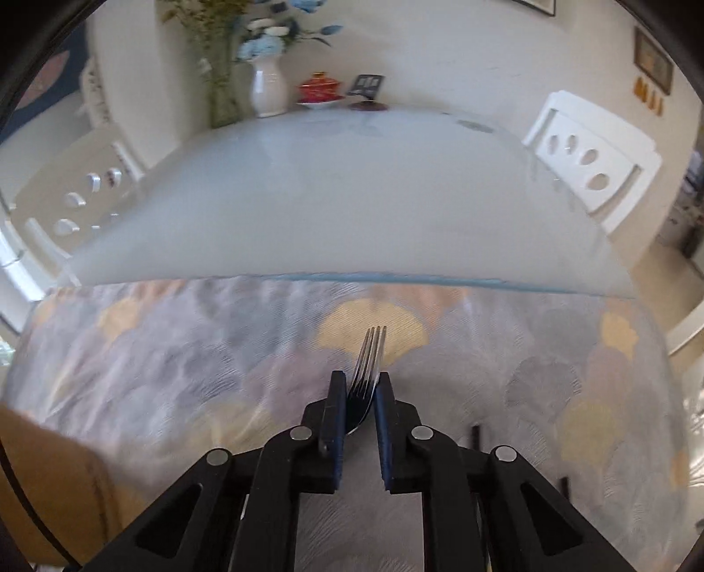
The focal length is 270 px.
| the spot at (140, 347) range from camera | 140 mm |
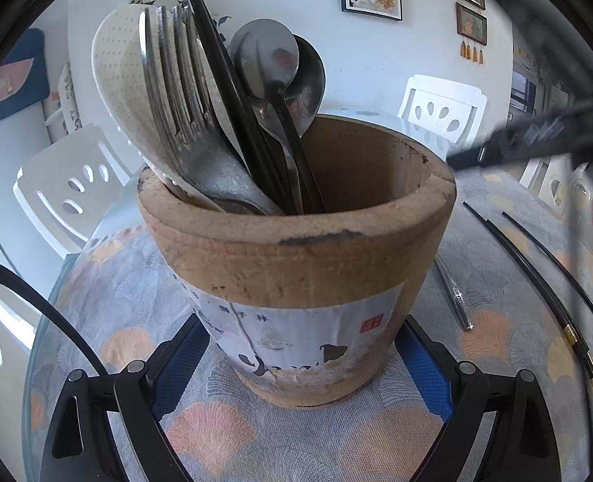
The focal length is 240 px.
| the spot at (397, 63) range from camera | 754 mm |
